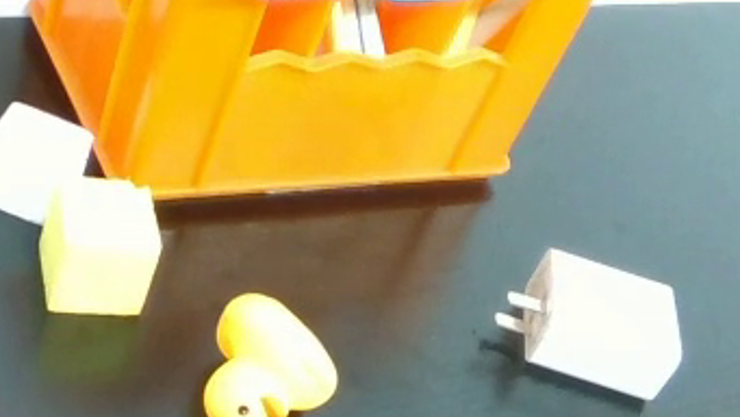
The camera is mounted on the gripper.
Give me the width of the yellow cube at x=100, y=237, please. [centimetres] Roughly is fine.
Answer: Side to side, the width of the yellow cube at x=100, y=237 is about 5 centimetres.
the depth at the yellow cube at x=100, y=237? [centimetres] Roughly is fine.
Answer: Relative to the camera, the yellow cube at x=100, y=237 sits at a depth of 49 centimetres.
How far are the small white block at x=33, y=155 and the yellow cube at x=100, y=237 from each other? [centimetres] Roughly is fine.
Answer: The Euclidean distance from the small white block at x=33, y=155 to the yellow cube at x=100, y=237 measures 7 centimetres.
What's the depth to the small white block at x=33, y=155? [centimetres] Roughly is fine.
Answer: The small white block at x=33, y=155 appears at a camera distance of 53 centimetres.
